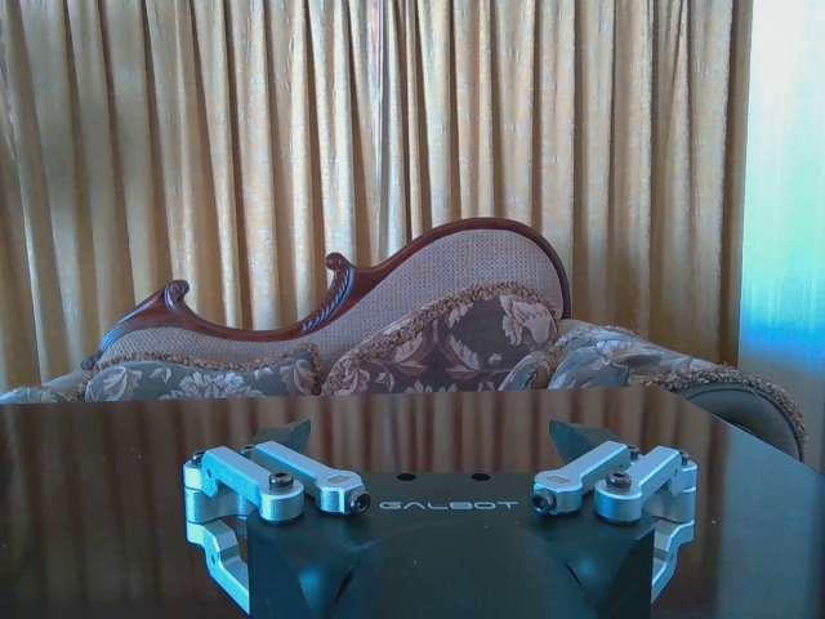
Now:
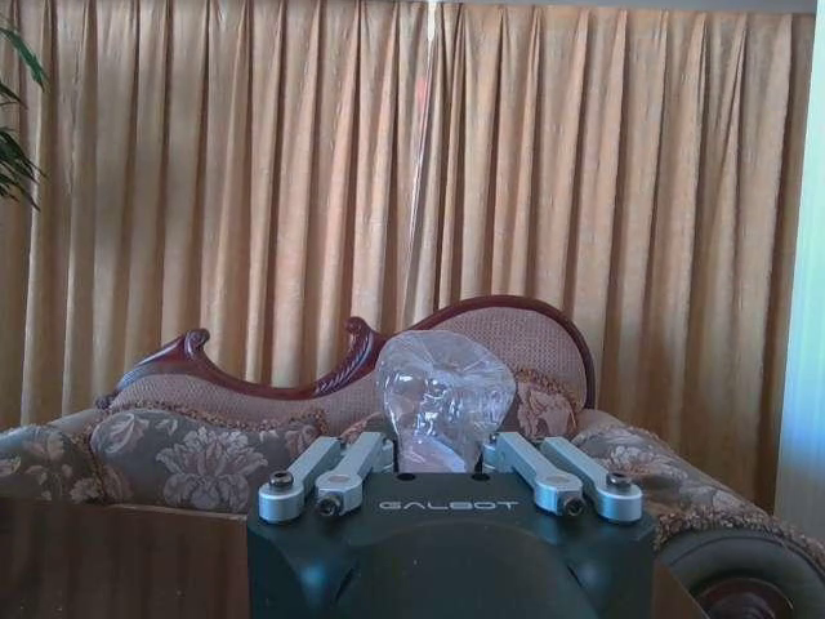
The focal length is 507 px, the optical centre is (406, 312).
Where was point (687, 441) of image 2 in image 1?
hidden
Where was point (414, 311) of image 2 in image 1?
[388, 245]
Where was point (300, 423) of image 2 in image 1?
[293, 358]
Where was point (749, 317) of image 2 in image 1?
[706, 224]
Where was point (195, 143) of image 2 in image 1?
[143, 94]
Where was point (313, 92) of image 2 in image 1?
[262, 30]
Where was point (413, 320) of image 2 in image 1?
[388, 253]
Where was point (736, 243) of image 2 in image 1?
[691, 153]
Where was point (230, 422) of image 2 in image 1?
[223, 365]
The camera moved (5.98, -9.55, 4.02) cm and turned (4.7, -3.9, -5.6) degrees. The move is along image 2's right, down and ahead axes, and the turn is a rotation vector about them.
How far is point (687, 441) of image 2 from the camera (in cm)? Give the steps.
Match in image 1: hidden, so can't triangulate
Estimated depth ≈ 219.9 cm
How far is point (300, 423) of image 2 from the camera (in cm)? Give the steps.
Match in image 1: (293, 358)
Lens distortion: small
Corrected for the turn = (293, 358) rotated by (-4.7, 3.9, 5.6) degrees = (322, 390)
Parallax in y = 390 − 423 = -33 px
Pixels from centre = 390 − 312 = 78 px
Depth = (focal length × move down − pixels from centre × move ahead) ÷ parallax = (507 × (-9.55) − 78 × 4.02) ÷ (-33) = (-4841.85 − 313.56) ÷ (-33) = -5155.41 ÷ (-33) = 156.2 cm
